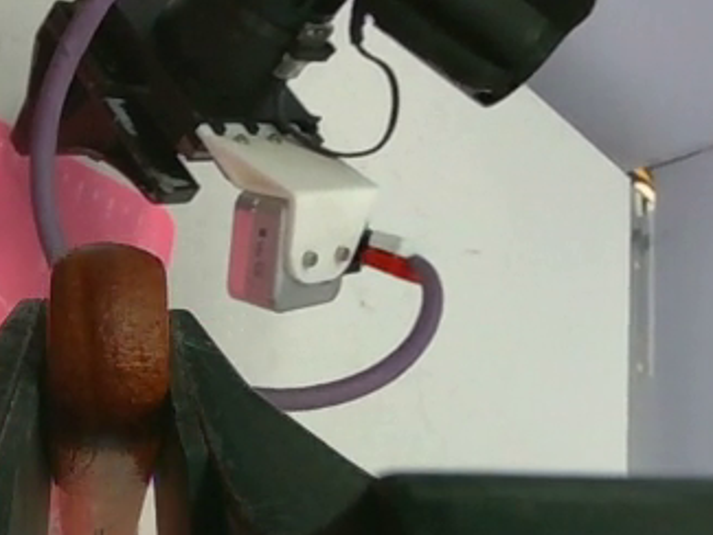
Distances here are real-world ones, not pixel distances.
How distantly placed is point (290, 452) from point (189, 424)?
1.3 centimetres

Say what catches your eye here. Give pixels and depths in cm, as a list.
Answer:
- wooden rolling pin (108, 360): 10.7 cm

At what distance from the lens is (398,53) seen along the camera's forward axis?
720 mm

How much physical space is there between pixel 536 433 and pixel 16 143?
43.0 cm

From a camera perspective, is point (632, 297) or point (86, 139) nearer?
point (86, 139)

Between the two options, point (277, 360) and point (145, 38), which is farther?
point (277, 360)

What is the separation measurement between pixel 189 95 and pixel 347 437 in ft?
0.901

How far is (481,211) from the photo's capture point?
739 mm

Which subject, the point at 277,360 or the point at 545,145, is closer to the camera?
the point at 277,360

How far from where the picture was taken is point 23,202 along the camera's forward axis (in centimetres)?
44.4

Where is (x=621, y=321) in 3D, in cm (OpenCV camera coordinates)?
(20.6, 4.2, 84.4)

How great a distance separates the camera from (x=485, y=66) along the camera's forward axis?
1.157 feet

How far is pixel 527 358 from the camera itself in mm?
729

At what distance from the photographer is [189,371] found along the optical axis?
11.2 cm

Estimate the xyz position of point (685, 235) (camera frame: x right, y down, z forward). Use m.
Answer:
(0.277, -0.030, 0.921)

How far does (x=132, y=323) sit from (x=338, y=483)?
0.116ft

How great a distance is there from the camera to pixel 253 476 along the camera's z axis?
8.3 centimetres

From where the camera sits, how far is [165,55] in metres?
0.361
